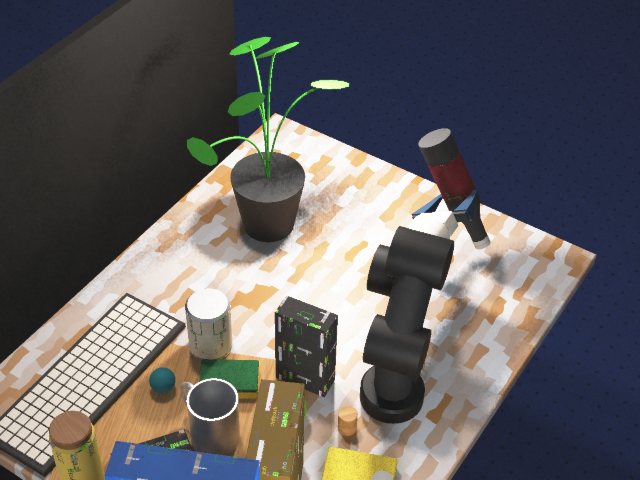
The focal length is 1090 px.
- camera-to-box at (305, 345) distance: 6 ft
- the sponge at (234, 374) observed depth: 6 ft
- distance camera to the spot at (346, 50): 12 ft
- camera depth of the spot at (518, 381): 9 ft
- shallower of the spot at (242, 171) and the jar at (75, 447): the jar at (75, 447)
